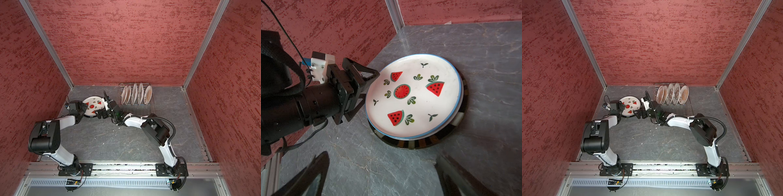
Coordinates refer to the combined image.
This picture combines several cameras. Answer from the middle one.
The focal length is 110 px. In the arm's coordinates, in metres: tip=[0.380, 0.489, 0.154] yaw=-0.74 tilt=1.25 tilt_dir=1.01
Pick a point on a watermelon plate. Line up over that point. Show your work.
Watermelon plate: pixel (412, 94)
Going straight down, the gripper lands at: (419, 180)
Offset right in the picture ≈ 0.026 m (measured parallel to the ground, though from here the point appears left of the landing spot)
Offset up in the picture ≈ 0.141 m
Picture right, in the arm's axes = (cos(yaw), sin(yaw)) = (cos(-0.74), sin(-0.74)) = (0.738, -0.674)
Picture up, in the arm's axes = (-sin(yaw), cos(yaw)) = (0.674, 0.738)
Move = offset right × picture right + offset up × picture up = 0.026 × (0.738, -0.674) + 0.141 × (0.674, 0.738) = (0.114, 0.087) m
Target = tip + move = (0.380, 0.489) + (0.114, 0.087) = (0.494, 0.576) m
Distance to move = √(0.114² + 0.087²) = 0.143 m
Lined up before moving (within 0.02 m)? 0.143 ≥ 0.02, so no
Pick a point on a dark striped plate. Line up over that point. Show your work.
Dark striped plate: pixel (421, 144)
Going straight down, the gripper lands at: (419, 180)
Offset right in the picture ≈ 0.020 m
Offset up in the picture ≈ 0.044 m
Picture right, in the arm's axes = (cos(yaw), sin(yaw)) = (cos(-0.74), sin(-0.74)) = (0.738, -0.674)
Picture up, in the arm's axes = (-sin(yaw), cos(yaw)) = (0.674, 0.738)
Move = offset right × picture right + offset up × picture up = 0.020 × (0.738, -0.674) + 0.044 × (0.674, 0.738) = (0.044, 0.019) m
Target = tip + move = (0.380, 0.489) + (0.044, 0.019) = (0.424, 0.508) m
Distance to move = √(0.044² + 0.019²) = 0.048 m
Lined up before moving (within 0.02 m)? 0.048 ≥ 0.02, so no
